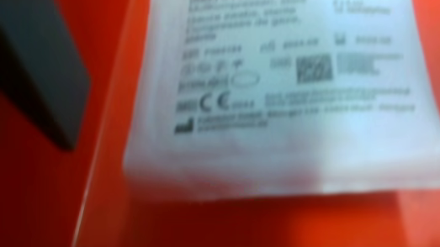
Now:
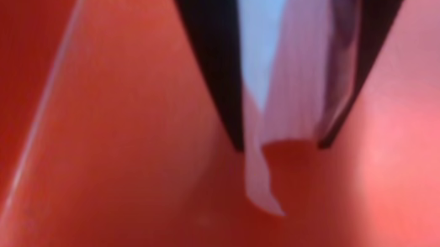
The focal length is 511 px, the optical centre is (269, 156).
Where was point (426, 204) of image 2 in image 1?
[405, 197]
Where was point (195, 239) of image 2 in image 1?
[232, 226]
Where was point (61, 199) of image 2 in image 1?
[125, 197]
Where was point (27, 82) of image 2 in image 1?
[90, 105]
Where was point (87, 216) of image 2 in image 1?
[147, 209]
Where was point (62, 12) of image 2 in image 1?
[110, 47]
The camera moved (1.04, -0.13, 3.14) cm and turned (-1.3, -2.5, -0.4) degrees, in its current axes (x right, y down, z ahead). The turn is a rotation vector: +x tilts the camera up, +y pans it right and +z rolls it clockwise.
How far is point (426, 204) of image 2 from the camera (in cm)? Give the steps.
In image 1: (405, 197)
Lens distortion: small
Without the rotation = (405, 197) rotated by (1.3, 2.5, 0.4) degrees = (429, 187)
Parallax in y = 187 − 204 = -17 px
Pixels from centre = 187 − 156 = 31 px
Depth = (focal length × move down − pixels from centre × move ahead) / parallax = (511 × (-0.13) − 31 × 3.14) / (-17) = (-66.43 − 97.34) / (-17) = -163.77 / (-17) = 9.6 cm
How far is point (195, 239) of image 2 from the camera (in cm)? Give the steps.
In image 1: (232, 226)
Lens distortion: small
Without the rotation = (232, 226) rotated by (1.3, 2.5, 0.4) degrees = (254, 214)
Parallax in x = 254 − 195 = 59 px
Pixels from centre = 254 − 269 = -15 px
Depth = (focal length × move right − pixels from centre × move ahead) / parallax = (511 × 1.04 − (-15) × 3.14) / 59 = (531.44 − (-47.1)) / 59 = 578.54 / 59 = 9.8 cm
